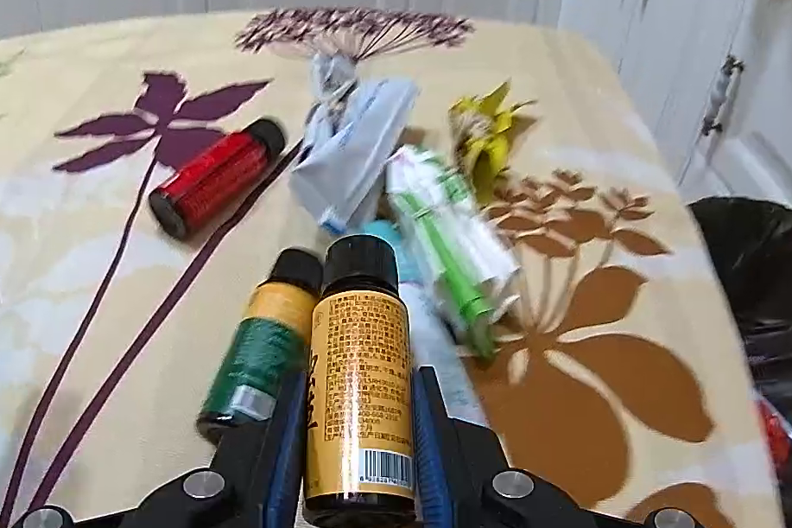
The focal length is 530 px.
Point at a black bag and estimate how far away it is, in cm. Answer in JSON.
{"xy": [774, 274], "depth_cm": 35.2}
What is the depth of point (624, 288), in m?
0.187
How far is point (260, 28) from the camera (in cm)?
36.9
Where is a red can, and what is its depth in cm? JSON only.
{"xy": [231, 164], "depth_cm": 21.7}
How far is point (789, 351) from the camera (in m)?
0.325
